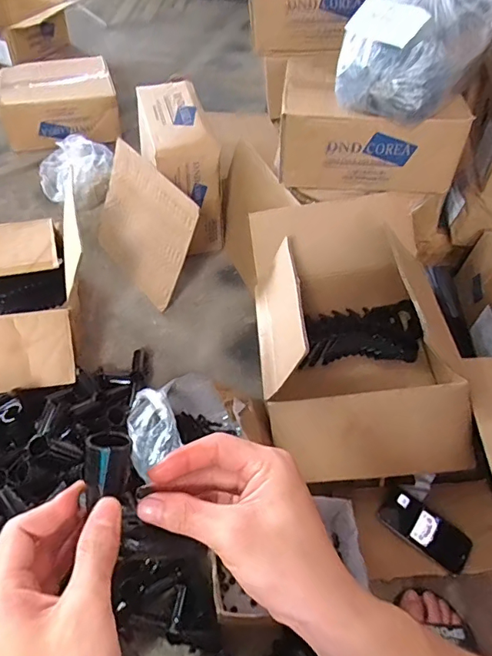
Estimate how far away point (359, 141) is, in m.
0.867
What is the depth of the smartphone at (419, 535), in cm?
76.8
